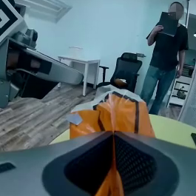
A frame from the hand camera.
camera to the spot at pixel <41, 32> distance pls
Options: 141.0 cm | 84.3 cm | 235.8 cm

235.8 cm

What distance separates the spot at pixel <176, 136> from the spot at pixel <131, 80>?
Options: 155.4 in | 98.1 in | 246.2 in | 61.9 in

61.9 in

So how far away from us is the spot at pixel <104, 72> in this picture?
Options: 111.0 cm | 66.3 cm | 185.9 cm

185.9 cm

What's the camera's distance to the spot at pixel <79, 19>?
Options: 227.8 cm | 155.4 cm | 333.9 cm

227.8 cm

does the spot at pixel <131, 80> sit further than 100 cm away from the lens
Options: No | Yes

Yes

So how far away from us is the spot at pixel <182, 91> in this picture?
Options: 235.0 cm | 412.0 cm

235.0 cm

